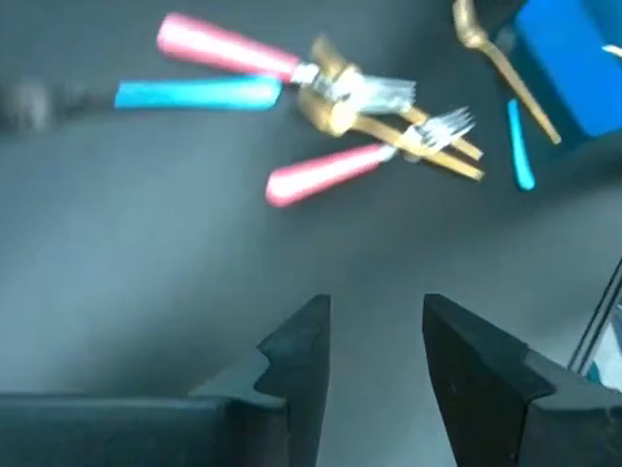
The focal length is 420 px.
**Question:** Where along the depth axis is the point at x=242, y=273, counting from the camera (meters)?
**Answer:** 0.277

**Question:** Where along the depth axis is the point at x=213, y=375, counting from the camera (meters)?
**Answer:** 0.258

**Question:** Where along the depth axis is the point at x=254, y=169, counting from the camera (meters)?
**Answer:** 0.295

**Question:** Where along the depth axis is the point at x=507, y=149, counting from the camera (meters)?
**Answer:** 0.397

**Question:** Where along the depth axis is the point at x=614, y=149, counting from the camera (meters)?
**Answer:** 0.468

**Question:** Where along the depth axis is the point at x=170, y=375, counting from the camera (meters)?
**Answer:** 0.250

